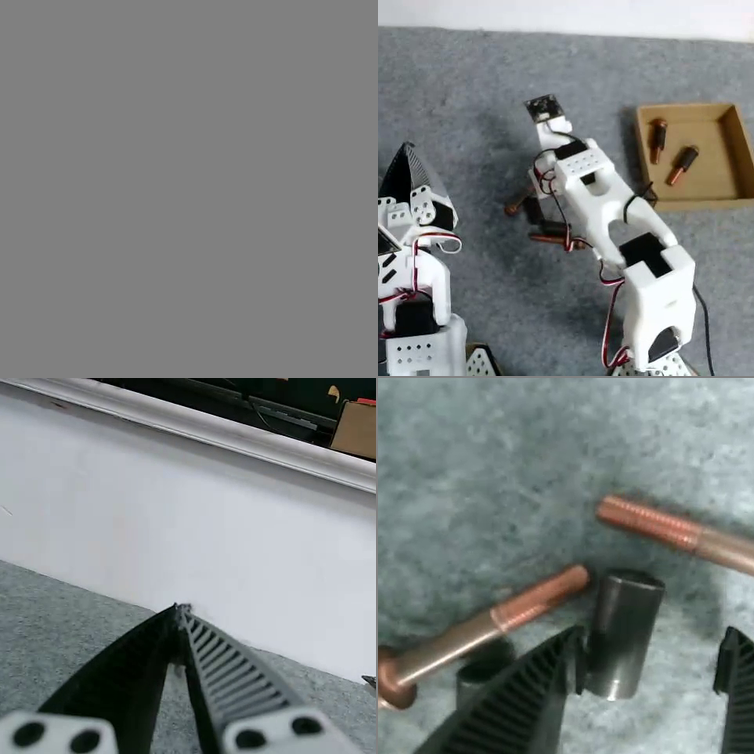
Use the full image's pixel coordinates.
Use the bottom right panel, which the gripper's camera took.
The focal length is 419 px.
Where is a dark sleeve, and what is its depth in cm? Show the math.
Location: (625, 634)
Endpoints: (590, 626), (649, 642)
Size in the image = √((649 - 590)² + (642 - 626)²) = 61 px
Physical size ≈ 1.6 cm
Distance from the camera = focal length × physical size / size in the image = 419 × 1.6 / 61 = 11.0 cm
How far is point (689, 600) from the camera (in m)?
0.126
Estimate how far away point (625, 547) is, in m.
0.124
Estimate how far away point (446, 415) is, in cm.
12.1
